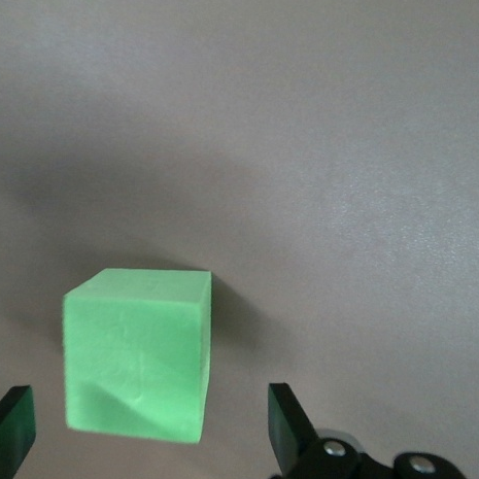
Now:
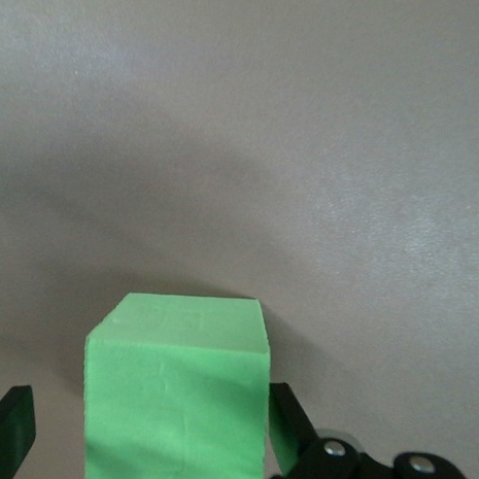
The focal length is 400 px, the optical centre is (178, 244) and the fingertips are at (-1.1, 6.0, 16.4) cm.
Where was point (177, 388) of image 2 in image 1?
[133, 332]
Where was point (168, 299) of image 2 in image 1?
[136, 271]
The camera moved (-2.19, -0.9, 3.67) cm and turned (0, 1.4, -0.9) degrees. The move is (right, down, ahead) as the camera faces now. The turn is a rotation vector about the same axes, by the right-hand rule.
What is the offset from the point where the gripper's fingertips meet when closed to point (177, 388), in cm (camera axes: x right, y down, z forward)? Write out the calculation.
Same point in image 1: (133, 332)
Lens distortion: small
Without the rotation = (133, 332) rotated by (0, -1.4, 0.9) degrees = (122, 331)
Disparity in y = 331 - 388 = -57 px
Pixels from centre = 331 - 244 = 87 px
Depth = (focal length × move down - pixels from centre × move ahead) / disparity = (400 × (-0.9) - 87 × 3.67) / (-57) = (-360 - 319.29) / (-57) = -679.29 / (-57) = 11.9 cm
Right of the camera = (x - centre x) × depth / focal length = (177 - 178) × 11.9 / 400 = 0.0 cm
Down from the camera = (y - centre y) × depth / focal length = (388 - 244) × 11.9 / 400 = 4.3 cm
From the fingertips = (right, down, depth) - fingertips = (0.0, 4.3, 11.9) - (-1.1, 6.0, 16.4) = (1.1, -1.7, -4.5) cm
Is that point where the fingertips would close? no
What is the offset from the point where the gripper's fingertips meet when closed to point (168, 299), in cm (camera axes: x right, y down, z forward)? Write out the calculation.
Same point in image 1: (136, 271)
Lens distortion: small
Without the rotation = (136, 271) rotated by (0, -1.4, 0.9) degrees = (126, 270)
Disparity in x = 126 - 168 = -42 px
Pixels from centre = 126 - 178 = -52 px
Depth = (focal length × move right - pixels from centre × move ahead) / disparity = (400 × (-2.19) - (-52) × 3.67) / (-42) = (-876 - (-190.84)) / (-42) = -685.16 / (-42) = 16.3 cm
Right of the camera = (x - centre x) × depth / focal length = (168 - 178) × 16.3 / 400 = -0.4 cm
Down from the camera = (y - centre y) × depth / focal length = (299 - 244) × 16.3 / 400 = 2.2 cm
From the fingertips = (right, down, depth) - fingertips = (-0.4, 2.2, 16.3) - (-1.1, 6.0, 16.4) = (0.7, -3.8, -0.1) cm
Is that point where the fingertips would close? no
